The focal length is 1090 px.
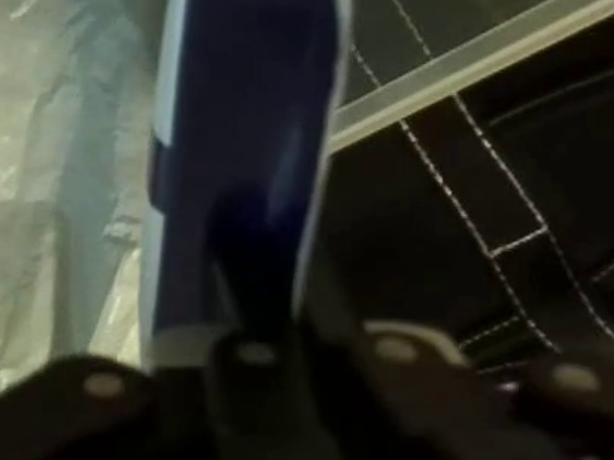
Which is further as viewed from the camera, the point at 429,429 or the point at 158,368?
the point at 158,368

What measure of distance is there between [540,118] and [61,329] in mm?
249

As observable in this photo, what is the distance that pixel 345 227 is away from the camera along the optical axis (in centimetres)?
49.8

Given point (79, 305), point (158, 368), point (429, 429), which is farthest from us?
point (79, 305)

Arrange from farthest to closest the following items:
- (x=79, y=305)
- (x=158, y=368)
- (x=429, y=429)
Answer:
(x=79, y=305), (x=158, y=368), (x=429, y=429)

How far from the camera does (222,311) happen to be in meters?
0.144

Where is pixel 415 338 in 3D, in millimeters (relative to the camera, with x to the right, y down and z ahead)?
(12, 13, 137)

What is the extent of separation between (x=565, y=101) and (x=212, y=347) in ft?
1.236

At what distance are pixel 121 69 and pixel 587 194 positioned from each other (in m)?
0.257

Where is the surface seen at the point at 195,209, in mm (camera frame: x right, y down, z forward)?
(-14, -3, 136)

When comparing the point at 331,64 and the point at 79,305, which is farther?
the point at 79,305

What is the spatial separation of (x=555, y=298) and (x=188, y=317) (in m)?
0.382

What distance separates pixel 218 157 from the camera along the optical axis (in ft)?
0.428

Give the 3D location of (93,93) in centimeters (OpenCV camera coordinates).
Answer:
(-6.2, -4.0, 31.2)

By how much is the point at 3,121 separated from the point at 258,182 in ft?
0.667

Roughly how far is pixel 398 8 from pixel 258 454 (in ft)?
0.802

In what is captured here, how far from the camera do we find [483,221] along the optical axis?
1.637ft

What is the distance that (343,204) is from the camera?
499mm

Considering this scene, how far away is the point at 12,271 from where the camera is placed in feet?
1.046

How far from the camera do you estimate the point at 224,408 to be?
116mm

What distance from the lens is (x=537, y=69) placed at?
1.556ft

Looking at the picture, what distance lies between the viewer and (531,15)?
302mm
